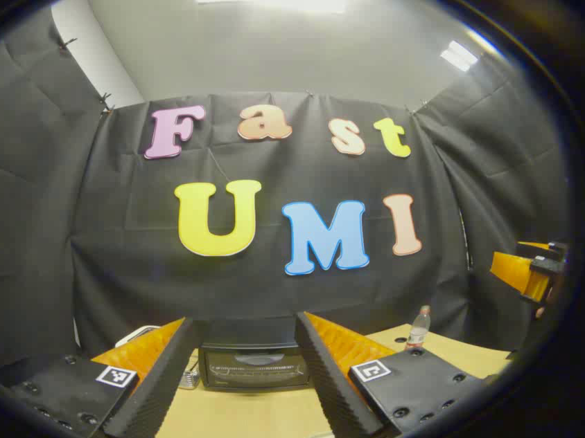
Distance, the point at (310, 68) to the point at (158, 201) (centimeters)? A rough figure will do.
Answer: Approx. 214 centimeters
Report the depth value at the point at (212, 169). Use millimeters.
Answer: Approx. 890 millimeters
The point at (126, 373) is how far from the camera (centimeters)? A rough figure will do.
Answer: Approx. 5 centimeters
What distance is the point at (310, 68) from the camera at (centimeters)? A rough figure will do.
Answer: Approx. 181 centimeters
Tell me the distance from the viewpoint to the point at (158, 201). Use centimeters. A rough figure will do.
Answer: Approx. 79 centimeters
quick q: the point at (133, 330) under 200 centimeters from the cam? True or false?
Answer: True
